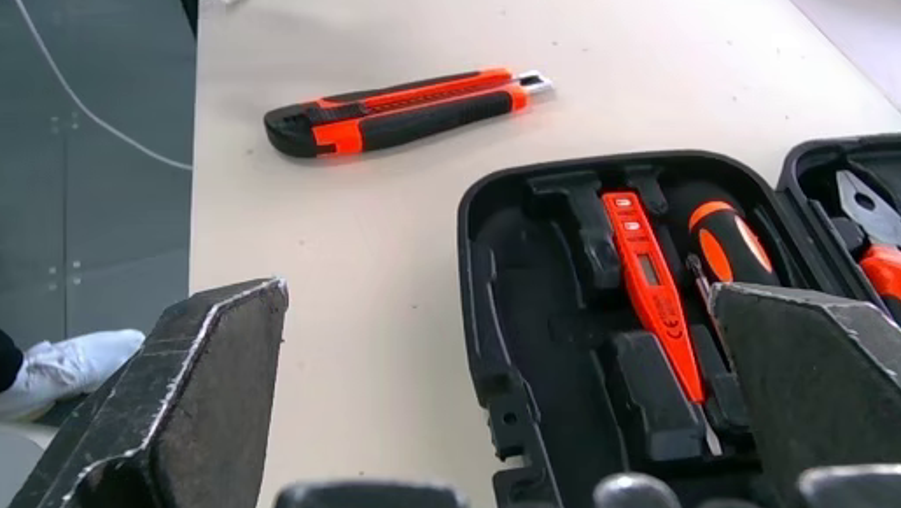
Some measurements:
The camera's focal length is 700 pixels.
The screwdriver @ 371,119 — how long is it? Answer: 14.9 centimeters.
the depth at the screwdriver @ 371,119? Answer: 34.0 centimeters.
